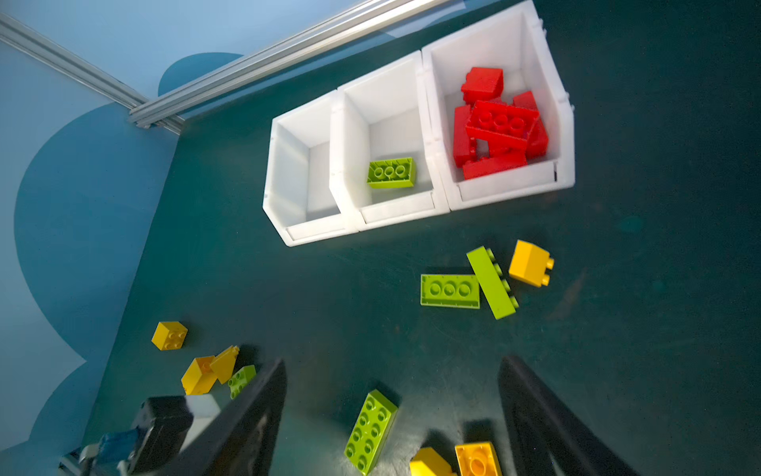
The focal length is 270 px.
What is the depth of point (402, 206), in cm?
31.7
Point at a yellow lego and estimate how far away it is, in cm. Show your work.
Location: (532, 260)
Edges: (512, 258), (549, 269)
Size in the image = sqrt((549 - 512)^2 + (269 - 258)^2) = 39 px
Physical size: about 3.7 cm
Distance = focal length * physical size / size in the image = 270 * 3.7 / 39 = 25.6 cm
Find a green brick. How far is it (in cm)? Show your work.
Location: (379, 410)
Edges: (354, 425), (385, 438)
Size in the image = sqrt((385 - 354)^2 + (438 - 425)^2) = 34 px
Physical size: about 3.6 cm
Distance = focal length * physical size / size in the image = 270 * 3.6 / 34 = 28.6 cm
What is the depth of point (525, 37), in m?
0.285
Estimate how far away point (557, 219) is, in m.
0.281
